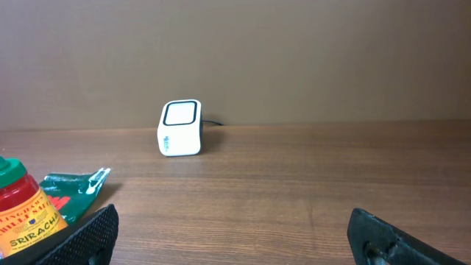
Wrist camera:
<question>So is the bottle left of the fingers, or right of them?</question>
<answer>The bottle? left.</answer>
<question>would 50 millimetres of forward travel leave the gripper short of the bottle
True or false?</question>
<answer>true</answer>
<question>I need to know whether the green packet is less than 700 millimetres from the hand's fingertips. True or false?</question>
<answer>true</answer>
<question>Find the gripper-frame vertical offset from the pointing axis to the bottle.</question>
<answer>Should be 100 millimetres down.</answer>
